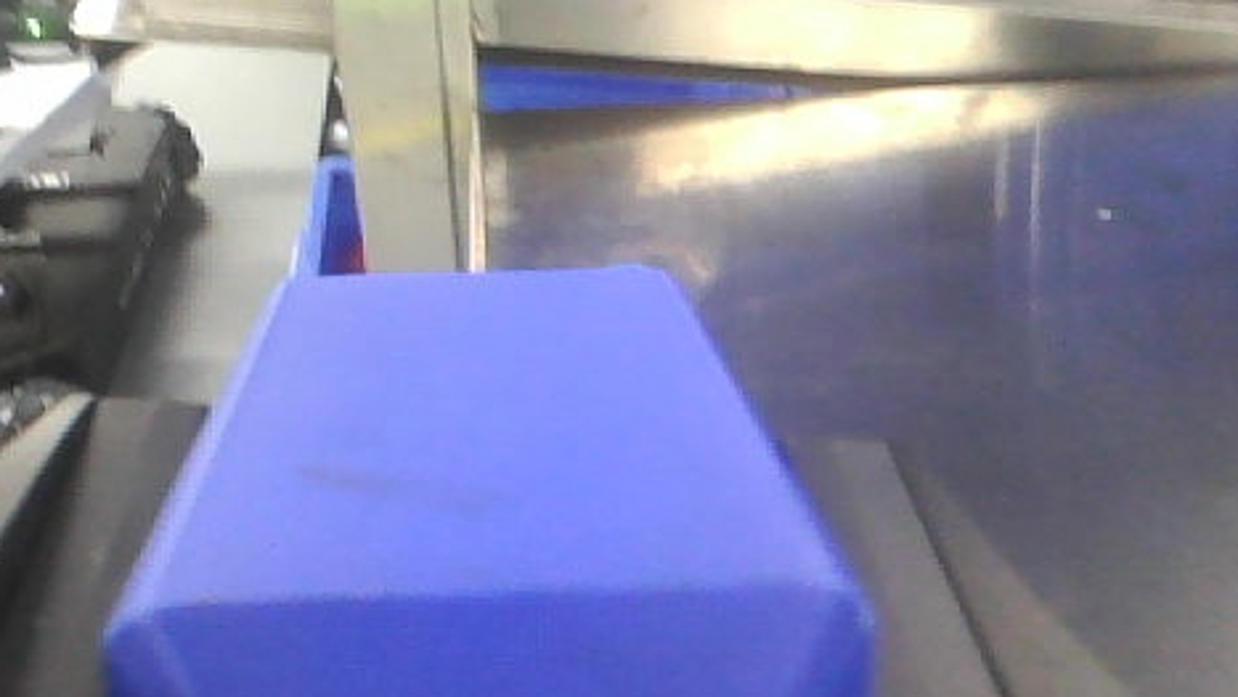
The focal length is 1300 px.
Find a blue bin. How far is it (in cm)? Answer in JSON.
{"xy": [489, 600], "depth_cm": 7.1}
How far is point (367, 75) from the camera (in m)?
0.605
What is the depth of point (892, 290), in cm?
49.8
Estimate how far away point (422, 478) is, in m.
0.085
